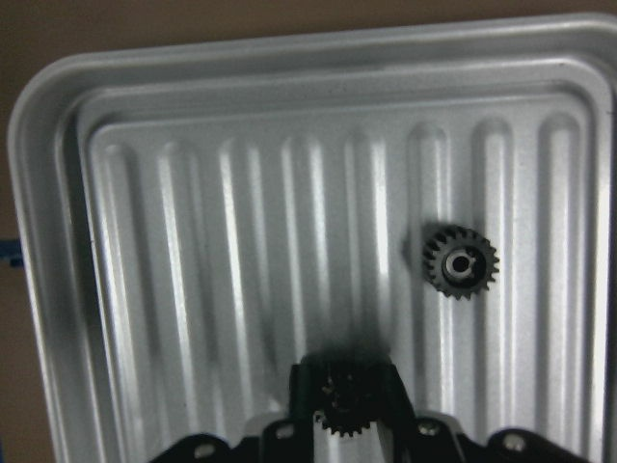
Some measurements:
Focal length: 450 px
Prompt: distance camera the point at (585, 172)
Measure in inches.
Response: 5.5

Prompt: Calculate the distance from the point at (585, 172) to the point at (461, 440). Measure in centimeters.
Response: 9.1

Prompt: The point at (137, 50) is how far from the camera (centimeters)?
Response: 13.6

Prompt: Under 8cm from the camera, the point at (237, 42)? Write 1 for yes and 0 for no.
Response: 0

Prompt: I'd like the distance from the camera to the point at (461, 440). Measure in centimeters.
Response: 10.8

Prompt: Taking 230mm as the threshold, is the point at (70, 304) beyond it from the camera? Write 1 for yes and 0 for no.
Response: 0

